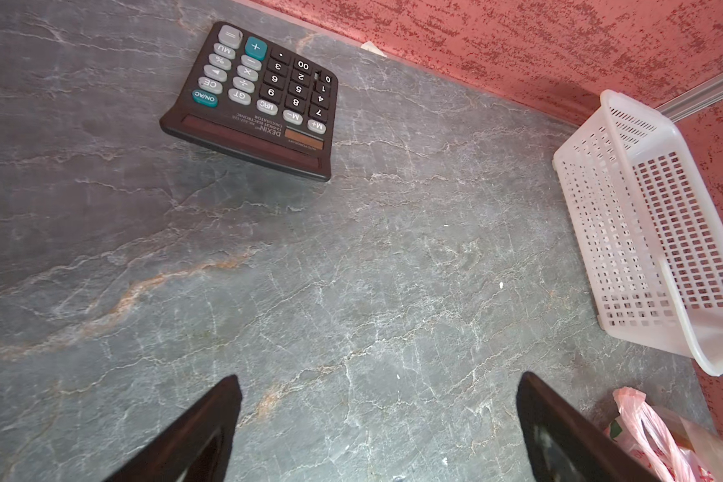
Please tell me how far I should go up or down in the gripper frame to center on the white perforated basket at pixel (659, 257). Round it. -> Down: 0.08 m.
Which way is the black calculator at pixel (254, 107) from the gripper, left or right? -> Left.
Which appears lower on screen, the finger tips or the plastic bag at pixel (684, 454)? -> The plastic bag at pixel (684, 454).
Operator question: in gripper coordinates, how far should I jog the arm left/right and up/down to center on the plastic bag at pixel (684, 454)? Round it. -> Right: 0.33 m and down: 0.25 m.
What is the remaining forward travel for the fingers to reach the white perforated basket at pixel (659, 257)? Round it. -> 0.21 m.
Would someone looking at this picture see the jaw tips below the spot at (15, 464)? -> No.
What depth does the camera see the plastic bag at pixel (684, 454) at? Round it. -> 0.30 m.
